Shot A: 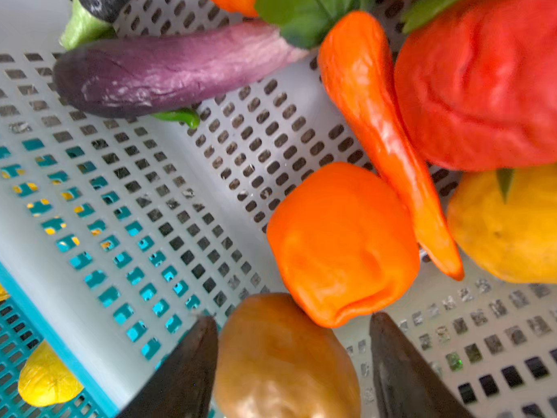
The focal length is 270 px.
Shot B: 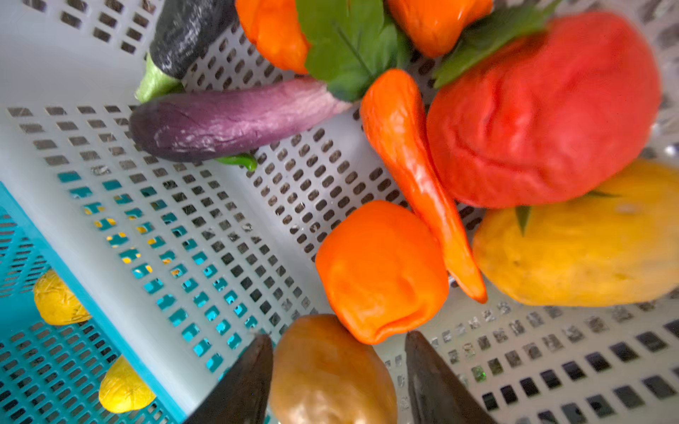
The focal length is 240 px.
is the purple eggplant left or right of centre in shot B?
left

